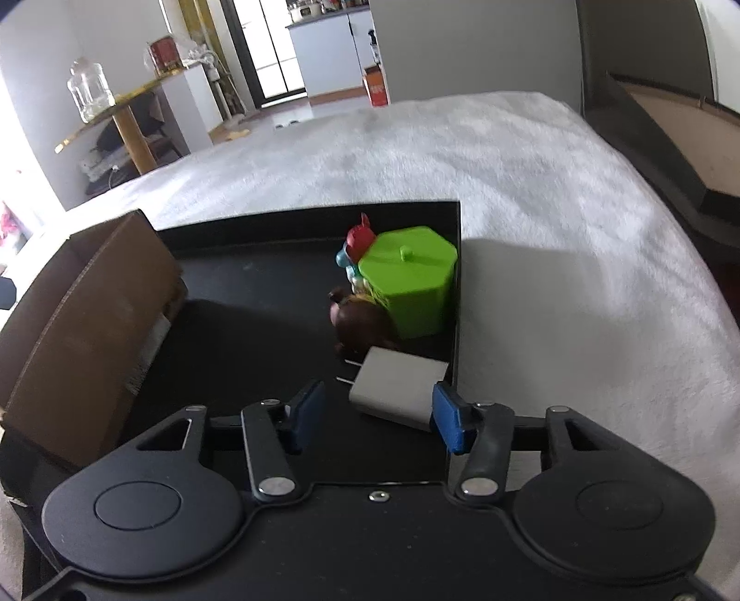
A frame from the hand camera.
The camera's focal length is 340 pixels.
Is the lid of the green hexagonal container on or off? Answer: On
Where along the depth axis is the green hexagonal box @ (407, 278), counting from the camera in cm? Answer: 18.4 cm
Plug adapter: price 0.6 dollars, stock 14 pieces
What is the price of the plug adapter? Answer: 0.6 dollars
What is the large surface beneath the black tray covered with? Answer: It is covered with a pale grey-white cloth.
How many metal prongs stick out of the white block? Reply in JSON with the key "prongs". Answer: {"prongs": 2}
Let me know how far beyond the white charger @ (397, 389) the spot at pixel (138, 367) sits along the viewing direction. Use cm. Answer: 4.3 cm
